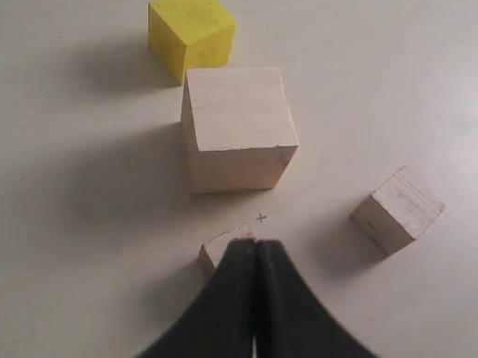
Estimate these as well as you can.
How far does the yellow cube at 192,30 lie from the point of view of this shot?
approximately 424 mm
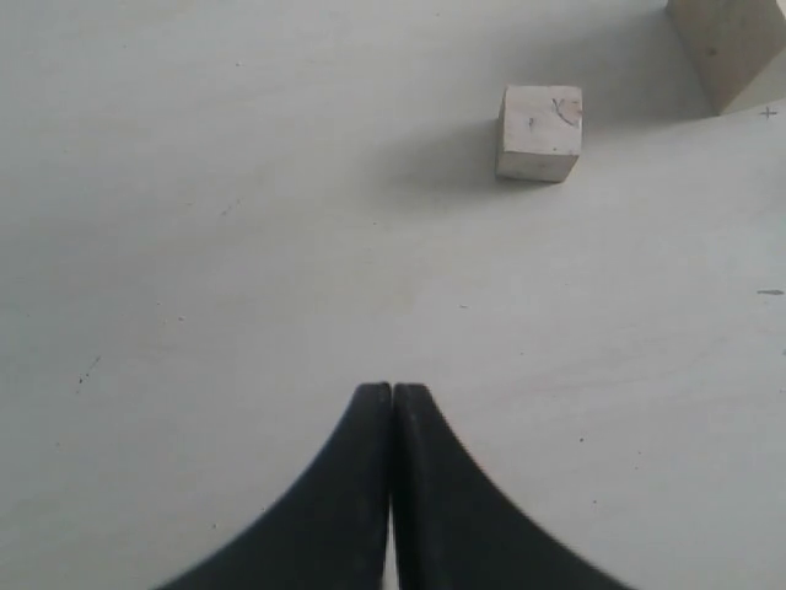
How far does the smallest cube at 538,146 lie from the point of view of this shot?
approximately 316 mm
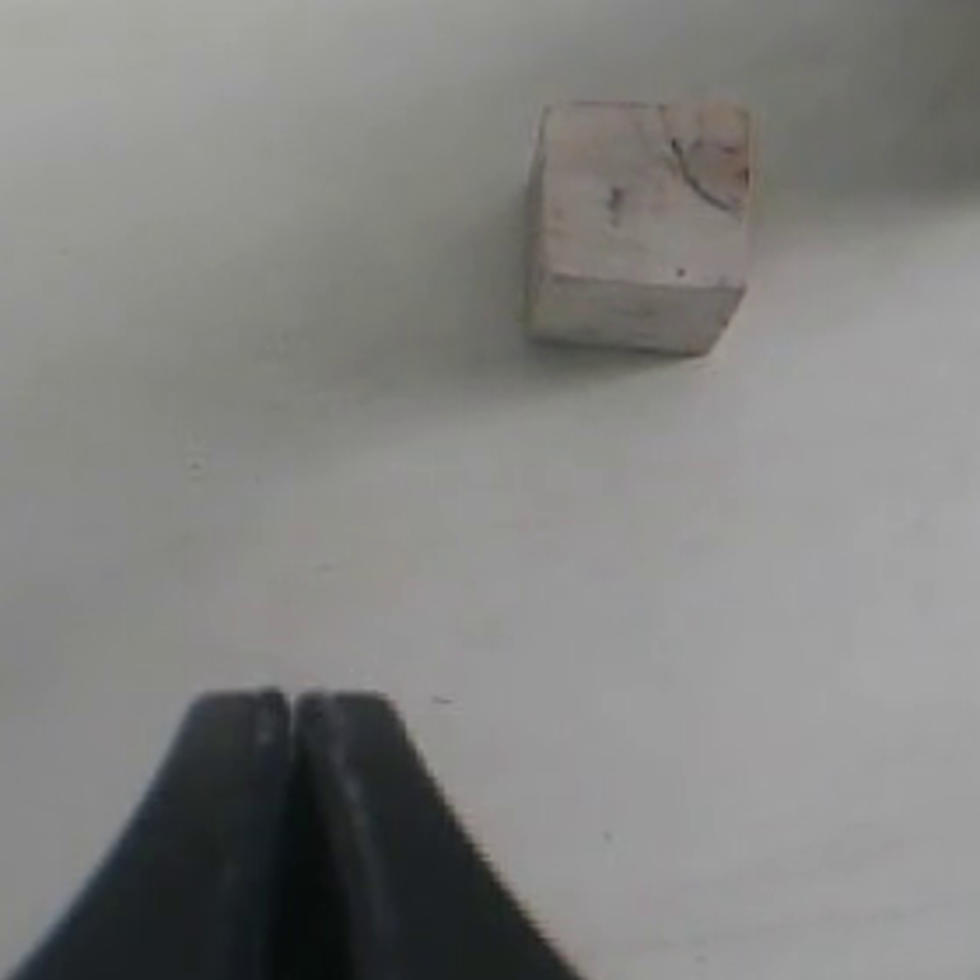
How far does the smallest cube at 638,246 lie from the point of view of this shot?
approximately 336 mm
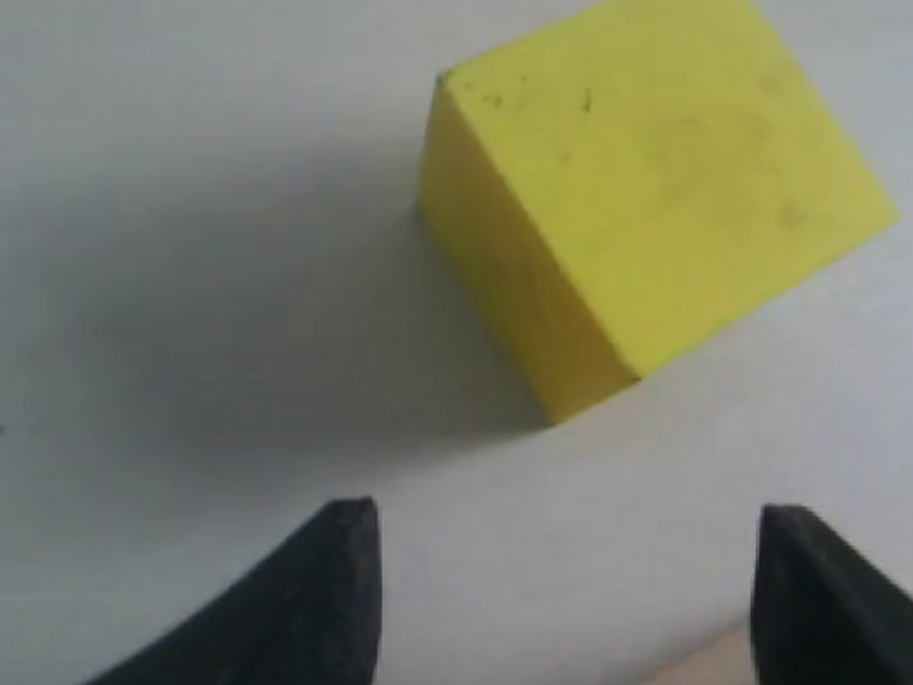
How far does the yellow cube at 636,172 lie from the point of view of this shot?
approximately 148 mm
